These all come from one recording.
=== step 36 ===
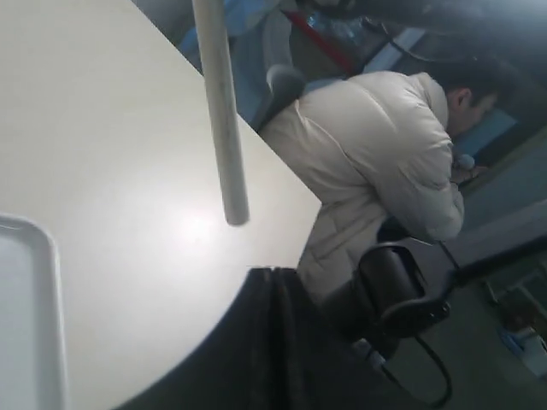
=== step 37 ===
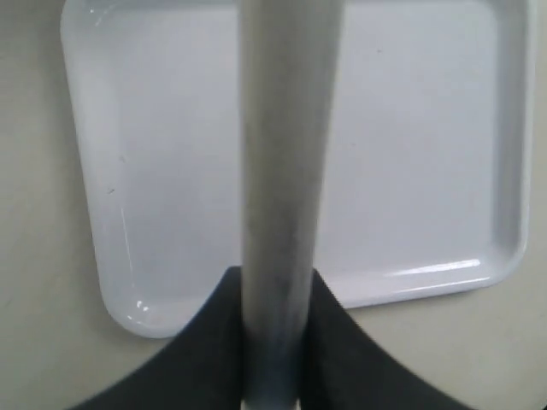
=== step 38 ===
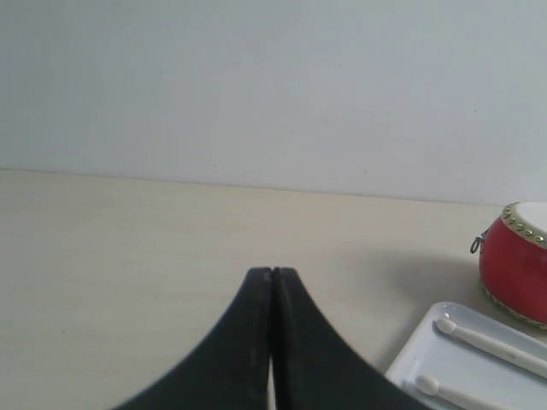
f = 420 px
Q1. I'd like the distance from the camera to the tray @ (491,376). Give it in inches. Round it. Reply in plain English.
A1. From where the picture was taken, the tray @ (491,376) is about 15 inches away.

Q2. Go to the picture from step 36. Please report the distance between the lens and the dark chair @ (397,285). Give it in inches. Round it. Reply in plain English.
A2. From where the picture was taken, the dark chair @ (397,285) is about 19 inches away.

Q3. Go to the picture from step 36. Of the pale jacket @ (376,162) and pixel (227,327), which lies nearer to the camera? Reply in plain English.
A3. Between pixel (227,327) and the pale jacket @ (376,162), the nearer to the camera turns out to be pixel (227,327).

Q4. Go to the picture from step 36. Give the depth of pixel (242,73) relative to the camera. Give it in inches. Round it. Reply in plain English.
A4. In camera coordinates, pixel (242,73) has a depth of 81 inches.

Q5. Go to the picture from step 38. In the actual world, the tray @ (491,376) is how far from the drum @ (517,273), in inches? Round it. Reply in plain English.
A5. The tray @ (491,376) and the drum @ (517,273) are 5 inches apart.

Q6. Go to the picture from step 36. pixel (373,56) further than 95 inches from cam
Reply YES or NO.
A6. NO

